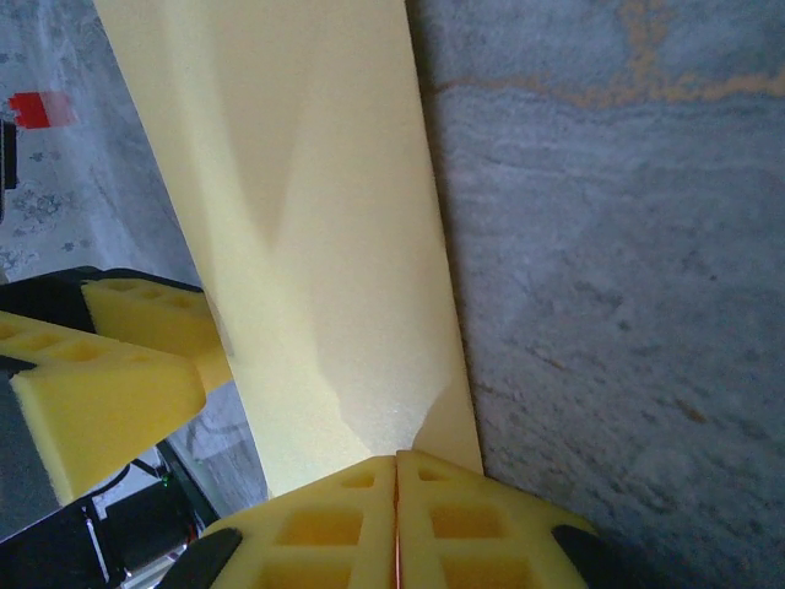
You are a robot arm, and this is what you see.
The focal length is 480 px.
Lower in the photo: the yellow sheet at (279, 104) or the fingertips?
The fingertips.
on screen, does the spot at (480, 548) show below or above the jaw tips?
Below.
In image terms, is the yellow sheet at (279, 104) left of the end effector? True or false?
True.
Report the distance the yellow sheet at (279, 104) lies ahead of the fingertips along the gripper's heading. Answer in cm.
About 2.2 cm.
